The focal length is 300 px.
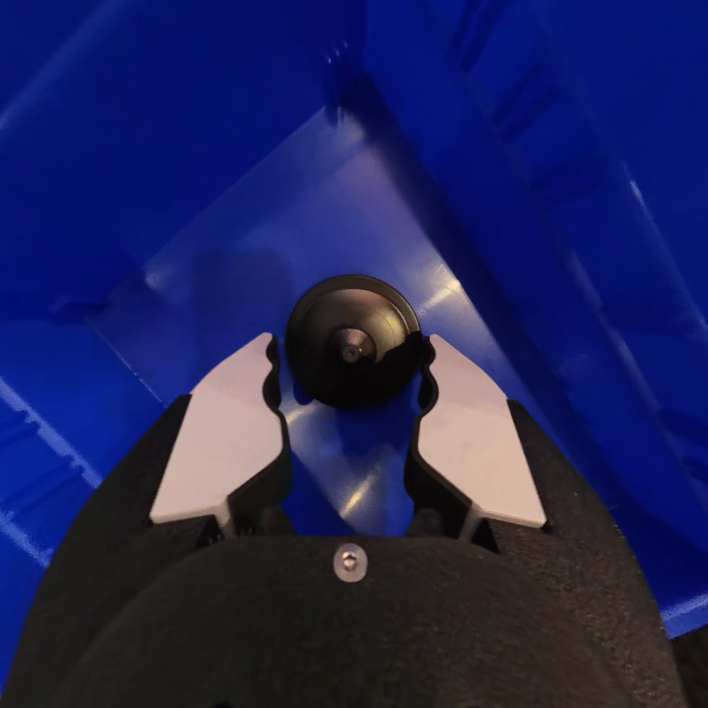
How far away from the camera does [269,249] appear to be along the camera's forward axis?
0.486 feet

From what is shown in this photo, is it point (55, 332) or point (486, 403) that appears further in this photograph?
point (55, 332)

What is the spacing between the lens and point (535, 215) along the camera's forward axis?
0.328 feet

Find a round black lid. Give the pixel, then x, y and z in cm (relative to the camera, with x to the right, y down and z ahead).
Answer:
(325, 318), at (-1.2, -1.5, 12.6)

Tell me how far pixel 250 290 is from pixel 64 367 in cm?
9.0

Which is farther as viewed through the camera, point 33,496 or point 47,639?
point 33,496

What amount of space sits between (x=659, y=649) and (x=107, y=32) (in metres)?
0.158

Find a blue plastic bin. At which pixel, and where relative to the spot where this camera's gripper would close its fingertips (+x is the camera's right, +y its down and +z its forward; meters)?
(153, 153), offset (-0.068, -0.061, -0.043)

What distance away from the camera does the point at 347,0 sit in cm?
9.8

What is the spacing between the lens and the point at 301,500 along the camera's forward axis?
7.04 inches

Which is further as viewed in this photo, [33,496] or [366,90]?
[366,90]

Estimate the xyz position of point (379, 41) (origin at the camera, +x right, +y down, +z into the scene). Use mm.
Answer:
(9, -116, 110)

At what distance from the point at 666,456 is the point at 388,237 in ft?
0.486

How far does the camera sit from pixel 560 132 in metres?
0.076

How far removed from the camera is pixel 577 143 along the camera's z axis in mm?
74

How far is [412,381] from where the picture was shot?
0.161 metres

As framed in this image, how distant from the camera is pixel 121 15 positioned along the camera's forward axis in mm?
67

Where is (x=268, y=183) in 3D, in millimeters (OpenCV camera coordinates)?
(-41, -81, 142)

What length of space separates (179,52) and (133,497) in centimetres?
11.3
